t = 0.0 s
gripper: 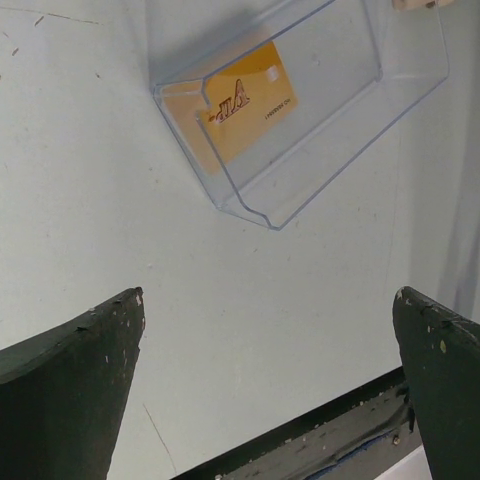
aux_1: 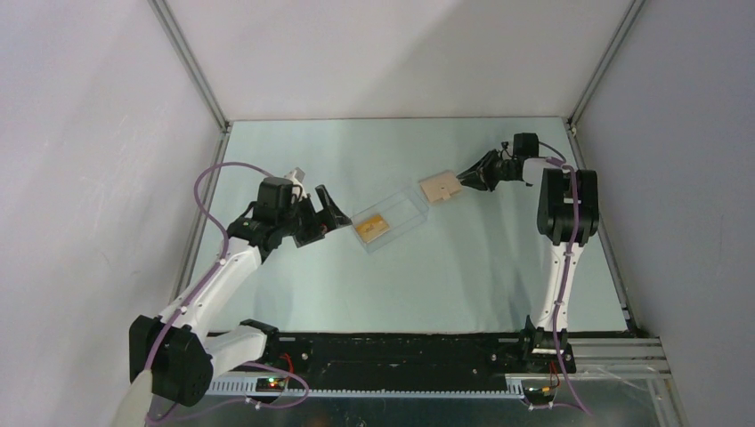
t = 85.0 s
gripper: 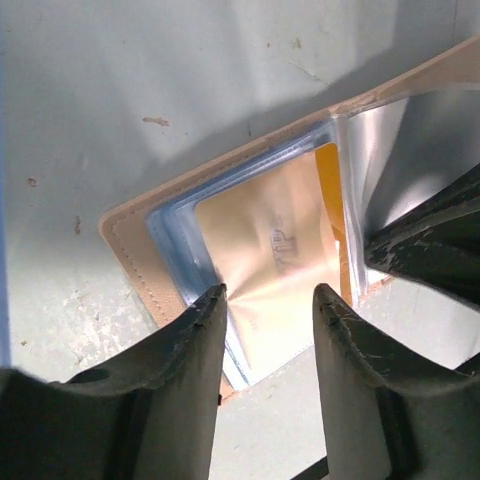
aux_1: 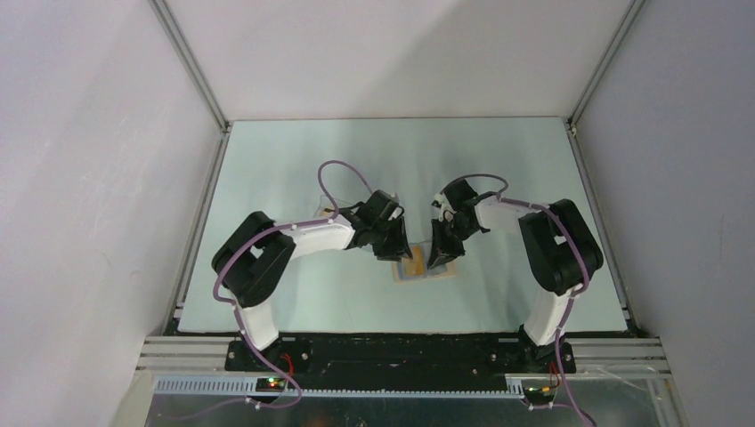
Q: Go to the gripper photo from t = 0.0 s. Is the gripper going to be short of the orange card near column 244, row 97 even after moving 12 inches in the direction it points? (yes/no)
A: No.
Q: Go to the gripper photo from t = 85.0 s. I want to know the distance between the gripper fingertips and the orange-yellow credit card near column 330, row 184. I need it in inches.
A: 1.8 inches.
